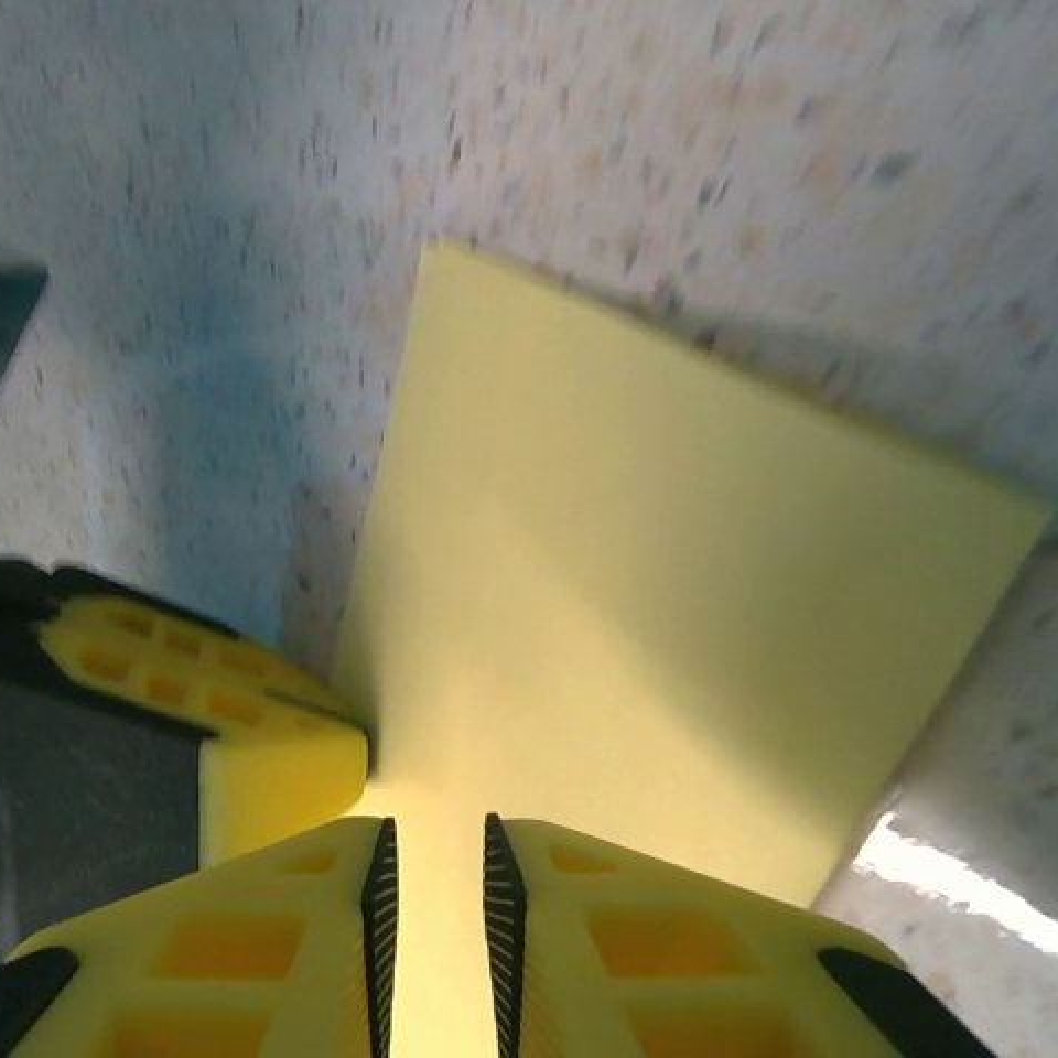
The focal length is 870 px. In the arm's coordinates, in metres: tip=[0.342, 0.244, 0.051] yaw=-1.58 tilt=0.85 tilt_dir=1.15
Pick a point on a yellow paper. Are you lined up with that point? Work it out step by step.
Yellow paper: at (668, 605)
Spot straight below the gripper: (654, 748)
Offset right in the picture ≈ 0.002 m
Offset up in the picture ≈ 0.021 m
Picture right, in the arm's axes = (cos(yaw), sin(yaw)) = (cos(-1.58), sin(-1.58)) = (-0.009, -1.000)
Picture up, in the arm's axes = (-sin(yaw), cos(yaw)) = (1.000, -0.009)
Move = offset right × picture right + offset up × picture up = 0.002 × (-0.009, -1.000) + 0.021 × (1.000, -0.009) = (0.021, -0.002) m
New position = tip + move = (0.342, 0.244) + (0.021, -0.002) = (0.363, 0.242) m
Length of the move = √(0.021² + (-0.002)²) = 0.021 m
Lined up (within 0.02 m)? 0.021 ≥ 0.02, so no
